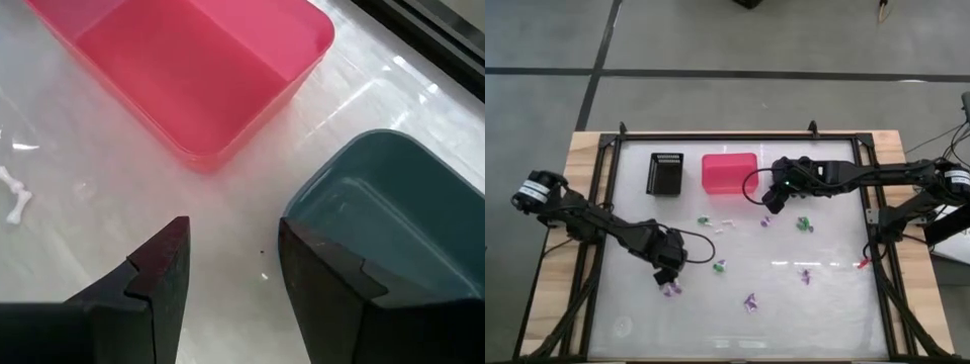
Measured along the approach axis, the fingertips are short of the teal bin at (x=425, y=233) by 10cm.
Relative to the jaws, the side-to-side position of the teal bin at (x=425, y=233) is 14cm to the right.
